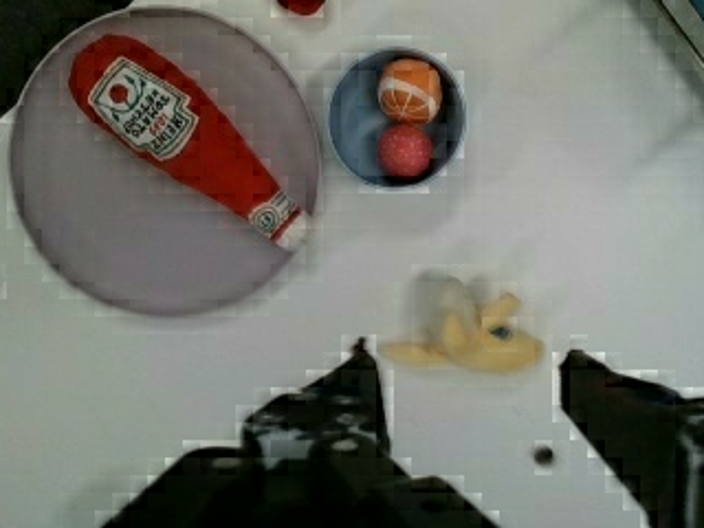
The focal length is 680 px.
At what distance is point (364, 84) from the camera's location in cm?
56.6

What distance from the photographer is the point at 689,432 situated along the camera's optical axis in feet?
0.401

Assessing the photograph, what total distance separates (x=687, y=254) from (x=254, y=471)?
1.890ft

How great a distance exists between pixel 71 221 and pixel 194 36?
0.611 feet

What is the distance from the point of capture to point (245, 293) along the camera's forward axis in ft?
1.891

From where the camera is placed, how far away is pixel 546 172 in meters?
0.588

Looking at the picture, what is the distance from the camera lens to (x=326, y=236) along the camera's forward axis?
0.584 meters

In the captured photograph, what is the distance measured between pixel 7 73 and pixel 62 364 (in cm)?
83.2

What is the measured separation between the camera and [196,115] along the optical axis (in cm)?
53.0

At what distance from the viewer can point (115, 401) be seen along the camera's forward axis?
58.0 cm

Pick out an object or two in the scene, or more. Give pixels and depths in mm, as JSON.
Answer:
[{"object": "table", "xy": [139, 372], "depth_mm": 581}]

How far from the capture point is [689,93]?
23.30 inches

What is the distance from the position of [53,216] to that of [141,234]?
73 mm

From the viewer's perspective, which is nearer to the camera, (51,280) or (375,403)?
(375,403)

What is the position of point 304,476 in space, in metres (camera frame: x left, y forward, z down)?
(0.007, 0.107, 0.033)

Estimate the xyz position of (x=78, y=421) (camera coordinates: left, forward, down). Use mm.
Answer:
(234, 580, 134)
